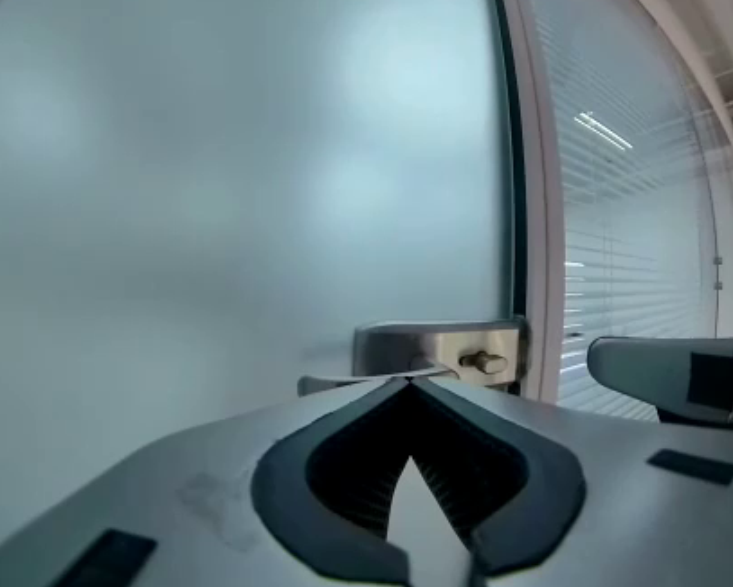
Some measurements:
Give me the depth of the lock plate at (436, 346). Answer in cm.
Measured from the camera, the lock plate at (436, 346) is 25.7cm away.
How far do you reckon the lock plate at (436, 346) is from point (303, 233)? Answer in cm.
The distance separating the lock plate at (436, 346) and point (303, 233) is roughly 16.3cm.
I want the one farther from the camera, point (561, 99) or point (416, 72).
As for point (561, 99) and point (416, 72), the farther away is point (561, 99).
If you measured straight from point (416, 72) to point (193, 132) with a ruler, what would you get? Answer in cm.
In the real scene, point (416, 72) and point (193, 132) are separated by 24.5cm, point to point.
If I'm looking through this camera, how far away is point (517, 191)? Answer in cm.
The z-distance from the camera to point (517, 191) is 28.2cm.
How far is point (303, 233) from where the picture was taken? Answer in cm.
Seen from the camera, point (303, 233) lies at a depth of 23.9cm.
Would you say point (193, 132) is behind point (638, 191), depth-wise, from the camera's view?
no
Distance of point (561, 99) relative to point (568, 227)? Answer in cm.
Between point (568, 227) and point (561, 99), the distance is 20.7cm.
